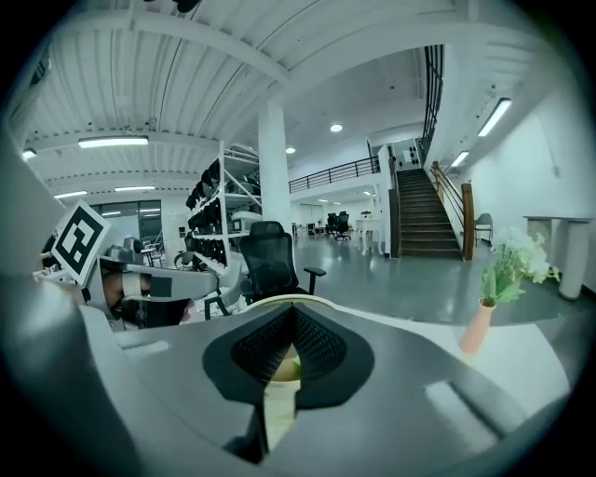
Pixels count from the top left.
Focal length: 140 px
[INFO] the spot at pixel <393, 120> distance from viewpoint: 366 cm
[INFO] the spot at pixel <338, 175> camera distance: 581 cm
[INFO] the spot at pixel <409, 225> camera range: 254 cm
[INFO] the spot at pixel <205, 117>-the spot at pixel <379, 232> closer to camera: The spot at pixel <205, 117>
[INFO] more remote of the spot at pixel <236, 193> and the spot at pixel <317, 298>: The spot at pixel <236, 193>
